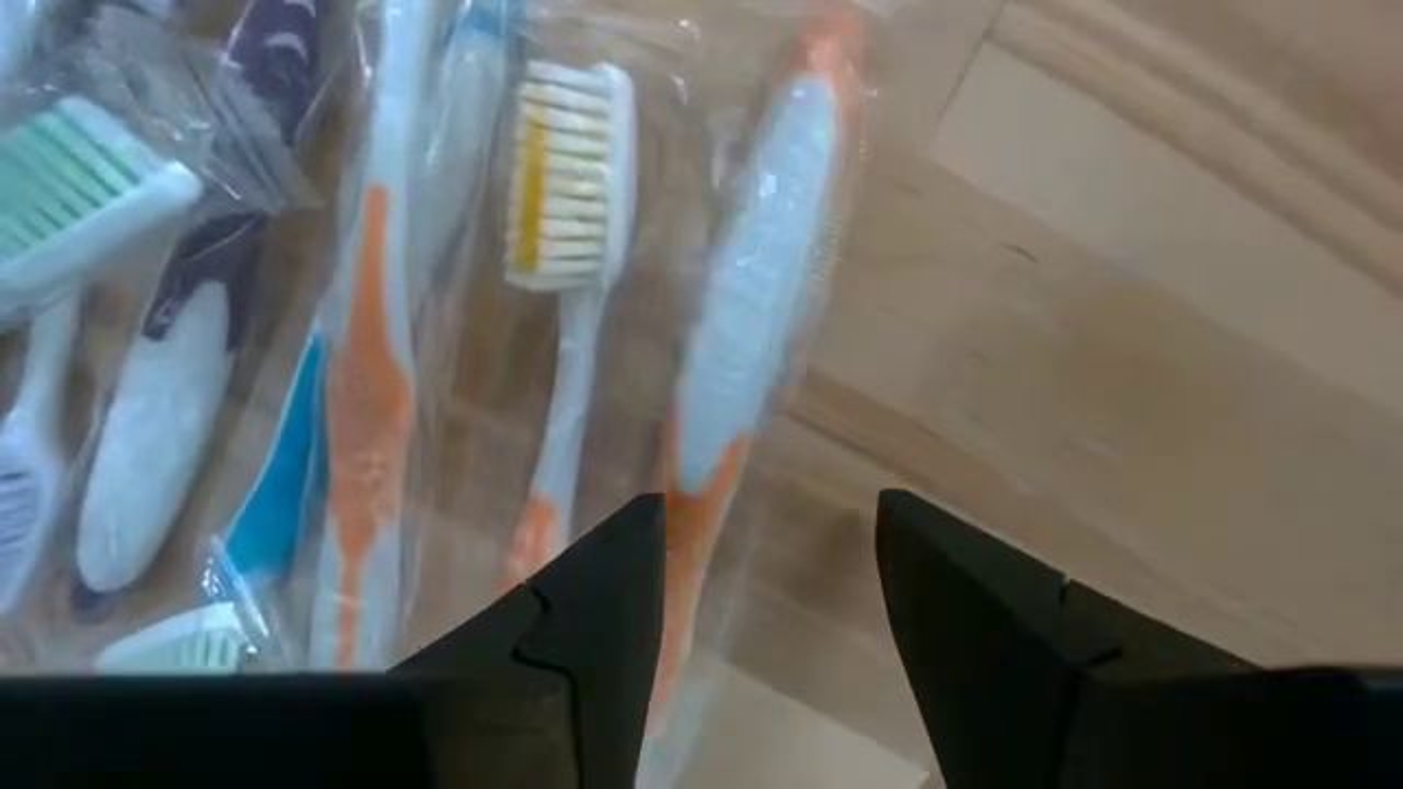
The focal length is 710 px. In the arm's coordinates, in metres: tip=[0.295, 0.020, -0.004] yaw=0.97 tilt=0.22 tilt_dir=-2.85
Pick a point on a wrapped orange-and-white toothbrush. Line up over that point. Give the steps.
Wrapped orange-and-white toothbrush: pixel (735, 360)
Going straight down, the gripper lands at: (786, 498)
Gap right in the picture ≈ -0.008 m
Gap up in the picture ≈ 0.024 m
Picture right, in the arm's axes = (cos(yaw), sin(yaw)) = (cos(0.97), sin(0.97)) = (0.565, 0.825)
Picture up, in the arm's axes = (-sin(yaw), cos(yaw)) = (-0.825, 0.565)
Move = gap right × picture right + gap up × picture up = -0.008 × (0.565, 0.825) + 0.024 × (-0.825, 0.565) = (-0.024, 0.007) m
Target = tip + move = (0.295, 0.020) + (-0.024, 0.007) = (0.271, 0.027) m
Distance to move = √((-0.024)² + 0.007²) = 0.025 m
Lined up before moving (within 0.02 m)? 0.025 ≥ 0.02, so no
